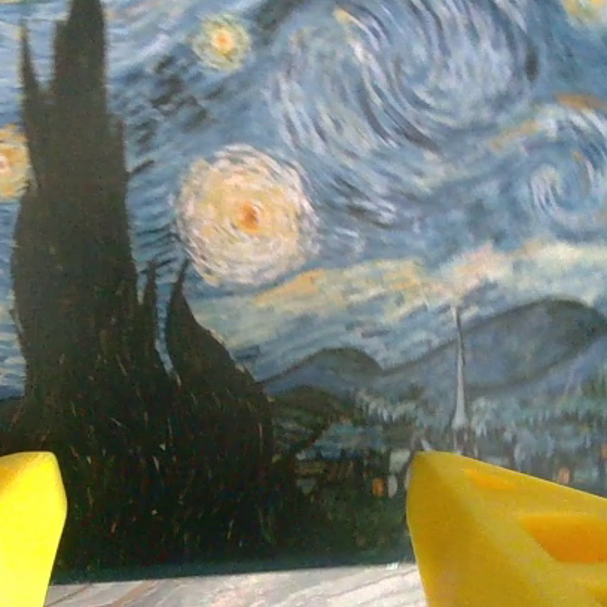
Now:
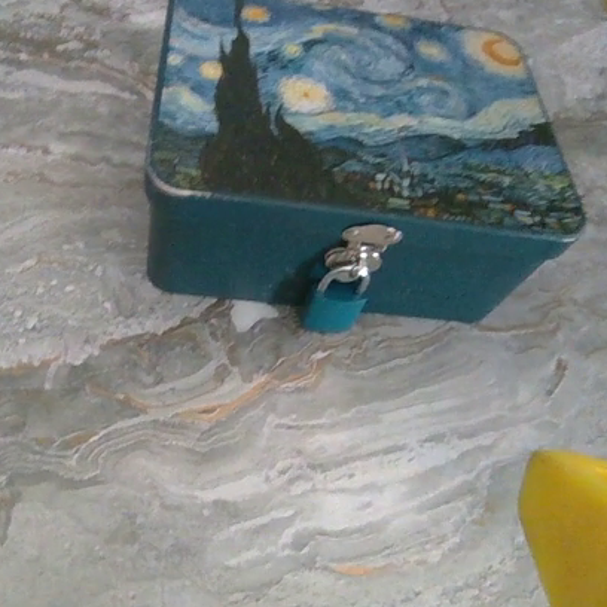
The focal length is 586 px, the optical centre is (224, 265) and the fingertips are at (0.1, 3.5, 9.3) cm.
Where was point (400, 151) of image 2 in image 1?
[456, 370]
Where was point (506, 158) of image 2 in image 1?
out of view
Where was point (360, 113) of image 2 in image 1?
[380, 264]
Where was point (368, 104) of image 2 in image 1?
[401, 229]
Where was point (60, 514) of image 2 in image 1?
out of view
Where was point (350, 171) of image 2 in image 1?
[334, 457]
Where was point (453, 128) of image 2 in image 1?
[589, 272]
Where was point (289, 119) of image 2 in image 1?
[202, 314]
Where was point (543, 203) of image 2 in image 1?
out of view
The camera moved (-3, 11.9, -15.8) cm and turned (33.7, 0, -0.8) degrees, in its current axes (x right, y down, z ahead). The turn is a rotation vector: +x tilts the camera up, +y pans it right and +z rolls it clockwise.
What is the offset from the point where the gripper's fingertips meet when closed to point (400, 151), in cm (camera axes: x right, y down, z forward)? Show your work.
In image 1: (456, 370)
Lens distortion: small
With the camera's turn undone = (456, 370) rotated by (-33.7, 0, 0.8) degrees = (536, 833)
Disparity in y = 833 - 151 = 682 px
Pixels from centre = 833 - 265 = 568 px
Depth = (focal length * move down - pixels from centre * move ahead) / disparity = (586 * 11.9 - 568 * (-15.8)) / 682 = (6973.4 - (-8974.4)) / 682 = 15947.8 / 682 = 23.4 cm
Right of the camera = (x - centre x) * depth / focal length = (400 - 224) * 23.4 / 586 = 7.0 cm
Down from the camera = (y - centre y) * depth / focal length = (151 - 265) * 23.4 / 586 = -4.6 cm
Offset = (right, down, depth) - fingertips = (7.0, -4.6, 23.4) - (0.1, 3.5, 9.3) = (6.9, -8.1, 14.1) cm
Would the fingertips close on that exact spot? no
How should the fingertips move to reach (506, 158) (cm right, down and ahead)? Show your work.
In image 1: out of view, so can't triangulate
Depth ≈ 24.0 cm
Right of the camera ≈ 11.7 cm
Down from the camera ≈ -4.4 cm
Offset = (right, down, depth) - fingertips = (11.7, -4.4, 24.0) - (0.1, 3.5, 9.3) = (11.6, -7.9, 14.7) cm
Would the fingertips close on that exact spot? no
